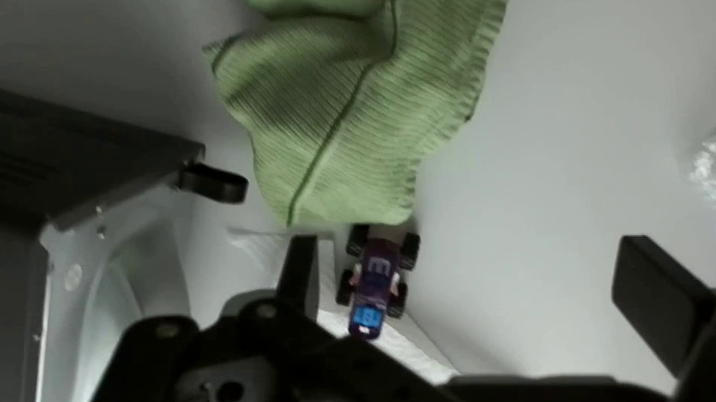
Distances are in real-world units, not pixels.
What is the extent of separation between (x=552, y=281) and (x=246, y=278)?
241 millimetres

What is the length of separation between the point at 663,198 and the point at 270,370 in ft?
1.218

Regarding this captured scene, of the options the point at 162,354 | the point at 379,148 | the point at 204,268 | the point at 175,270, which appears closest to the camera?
the point at 162,354

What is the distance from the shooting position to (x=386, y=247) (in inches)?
15.77

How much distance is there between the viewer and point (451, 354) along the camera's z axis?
1.487 feet

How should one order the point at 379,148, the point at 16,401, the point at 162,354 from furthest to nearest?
the point at 379,148 > the point at 16,401 > the point at 162,354

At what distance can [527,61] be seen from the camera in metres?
0.378

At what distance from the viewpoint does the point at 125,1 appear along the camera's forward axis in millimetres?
400

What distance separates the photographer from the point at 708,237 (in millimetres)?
397

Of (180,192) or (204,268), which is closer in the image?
(180,192)

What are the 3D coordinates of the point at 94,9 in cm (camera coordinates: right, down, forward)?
(-19.2, -14.0, 40.5)

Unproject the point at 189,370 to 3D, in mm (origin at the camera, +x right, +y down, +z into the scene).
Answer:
(-31, 31, 103)

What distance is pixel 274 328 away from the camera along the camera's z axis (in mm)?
110

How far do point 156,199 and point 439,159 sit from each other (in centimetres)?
19.7

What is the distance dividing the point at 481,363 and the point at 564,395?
379mm

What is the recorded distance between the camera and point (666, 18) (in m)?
0.358

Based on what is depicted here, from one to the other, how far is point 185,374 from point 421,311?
0.359 metres

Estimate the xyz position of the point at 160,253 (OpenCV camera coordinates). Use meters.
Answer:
(-0.128, 0.034, 0.360)

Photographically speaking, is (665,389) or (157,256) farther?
(665,389)

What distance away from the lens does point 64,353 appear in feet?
0.900

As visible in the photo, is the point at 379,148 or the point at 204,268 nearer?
the point at 379,148

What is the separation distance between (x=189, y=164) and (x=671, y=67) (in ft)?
1.086

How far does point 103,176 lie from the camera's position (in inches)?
11.53
